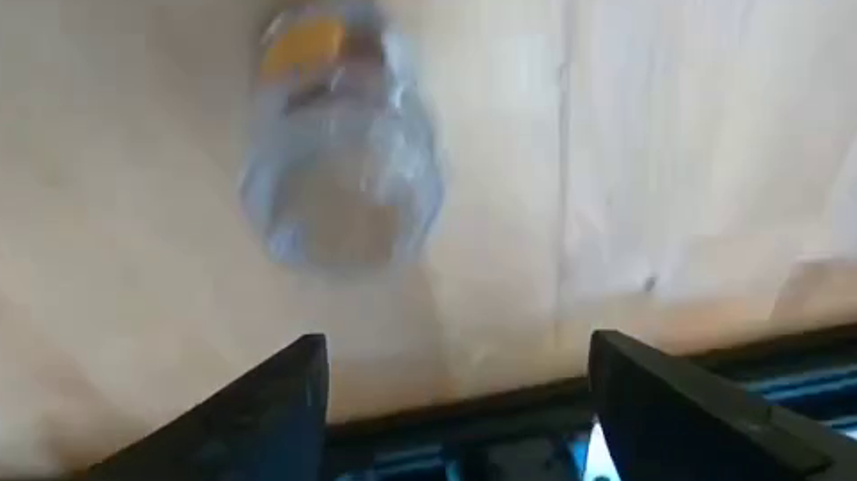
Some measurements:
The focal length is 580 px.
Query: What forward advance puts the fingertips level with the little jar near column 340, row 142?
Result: Looks like 0.7in.
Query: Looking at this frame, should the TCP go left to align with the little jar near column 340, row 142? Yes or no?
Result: Yes.
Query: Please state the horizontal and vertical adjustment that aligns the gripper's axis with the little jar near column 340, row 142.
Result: It's 0.9in left and 1.5in up in the gripper's frame.
